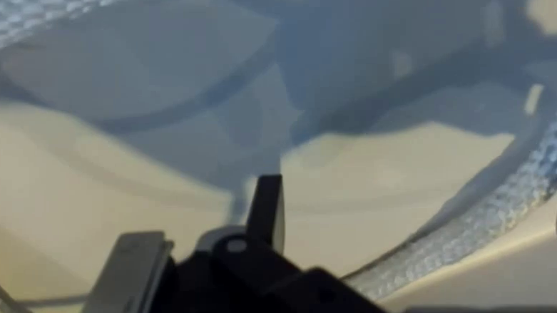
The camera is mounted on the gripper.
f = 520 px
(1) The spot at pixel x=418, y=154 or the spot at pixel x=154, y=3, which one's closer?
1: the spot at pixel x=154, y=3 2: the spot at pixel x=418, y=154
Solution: 1: the spot at pixel x=154, y=3
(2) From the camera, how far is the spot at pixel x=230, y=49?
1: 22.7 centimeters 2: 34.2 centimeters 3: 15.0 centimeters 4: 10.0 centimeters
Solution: 3: 15.0 centimeters
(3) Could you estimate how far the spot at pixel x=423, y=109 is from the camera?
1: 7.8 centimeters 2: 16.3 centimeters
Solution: 2: 16.3 centimeters
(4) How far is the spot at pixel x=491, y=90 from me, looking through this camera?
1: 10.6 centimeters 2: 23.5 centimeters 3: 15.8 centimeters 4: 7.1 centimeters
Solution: 3: 15.8 centimeters
